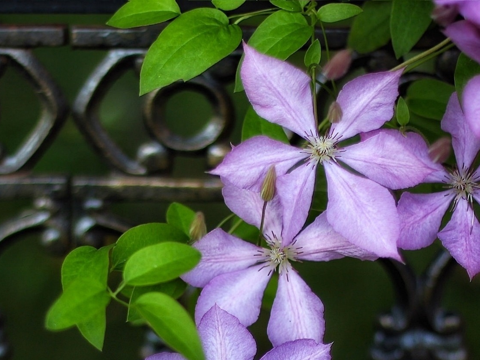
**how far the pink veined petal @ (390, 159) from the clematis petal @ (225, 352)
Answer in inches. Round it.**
about 6 in

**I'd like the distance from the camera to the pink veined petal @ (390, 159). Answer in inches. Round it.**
about 24 in

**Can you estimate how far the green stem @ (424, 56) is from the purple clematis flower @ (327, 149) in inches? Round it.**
about 3 in

